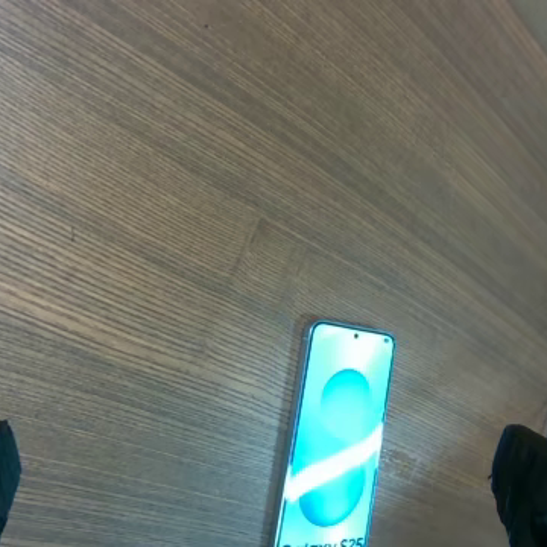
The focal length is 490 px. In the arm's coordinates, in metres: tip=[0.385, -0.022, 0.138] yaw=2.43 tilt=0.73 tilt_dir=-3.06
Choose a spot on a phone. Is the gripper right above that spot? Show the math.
Phone: at (348, 356)
Where the gripper would land: (83, 356)
Gap right in the picture ≈ 0.155 m
Gap up in the picture ≈ -0.008 m
Picture right, in the arm's axes = (cos(yaw), sin(yaw)) = (cos(2.43), sin(2.43)) = (-0.757, 0.653)
Picture up, in the arm's axes = (-sin(yaw), cos(yaw)) = (-0.653, -0.757)
Move = gap right × picture right + gap up × picture up = 0.155 × (-0.757, 0.653) + (-0.008) × (-0.653, -0.757) = (-0.112, 0.107) m
Goal = tip + move = (0.385, -0.022) + (-0.112, 0.107) = (0.273, 0.085) m
Length of the move = √((-0.112)² + 0.107²) = 0.155 m
Lined up (within 0.02 m)? 0.155 ≥ 0.02, so no
